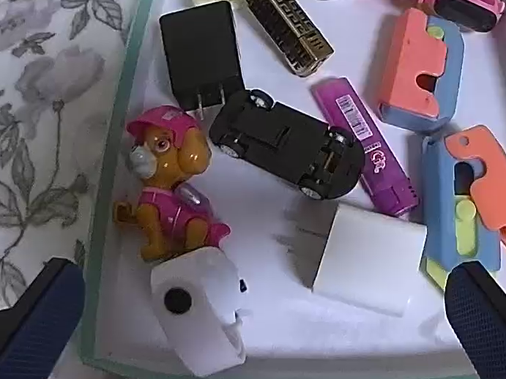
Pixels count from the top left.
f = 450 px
> Camera distance of the black toy car at pixel x=295, y=146?
around 8.2 inches
> What's the z-distance of the purple stick at pixel x=384, y=179 from the camera?
around 8.3 inches
> How long is the black toy car at pixel x=295, y=146 from one end to the other?
around 2.9 inches
> teleop here, will the black toy car at pixel x=295, y=146 fit between the pads at 2.7 inches open? (Y/N)
Y
